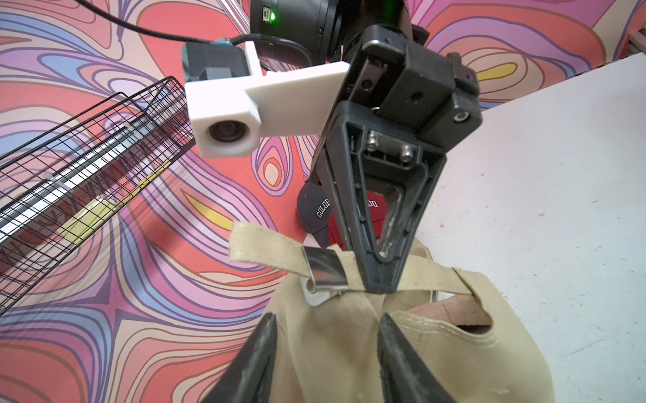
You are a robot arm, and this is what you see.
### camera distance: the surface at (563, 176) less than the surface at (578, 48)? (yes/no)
Yes.

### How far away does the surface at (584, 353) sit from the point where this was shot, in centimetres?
22.7

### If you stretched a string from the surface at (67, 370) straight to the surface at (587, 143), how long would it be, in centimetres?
86.4

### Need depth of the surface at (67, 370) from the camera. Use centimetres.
34.0

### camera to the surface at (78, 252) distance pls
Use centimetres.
37.5

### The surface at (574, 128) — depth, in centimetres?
38.3

